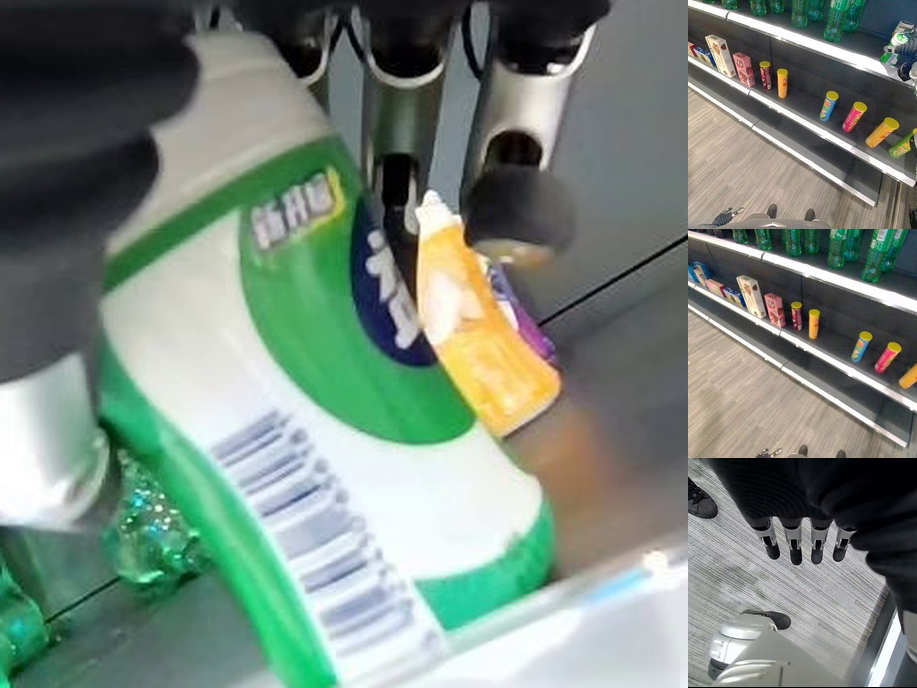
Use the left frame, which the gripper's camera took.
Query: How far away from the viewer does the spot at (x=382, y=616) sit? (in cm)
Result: 8.4 cm
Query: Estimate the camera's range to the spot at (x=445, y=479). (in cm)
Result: 8.7 cm
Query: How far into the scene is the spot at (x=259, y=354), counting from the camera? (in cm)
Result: 8.2 cm
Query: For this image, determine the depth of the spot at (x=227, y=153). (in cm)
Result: 8.0 cm
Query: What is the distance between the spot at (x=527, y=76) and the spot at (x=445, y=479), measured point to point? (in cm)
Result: 7.4 cm
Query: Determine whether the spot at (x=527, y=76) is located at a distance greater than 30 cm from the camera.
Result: no
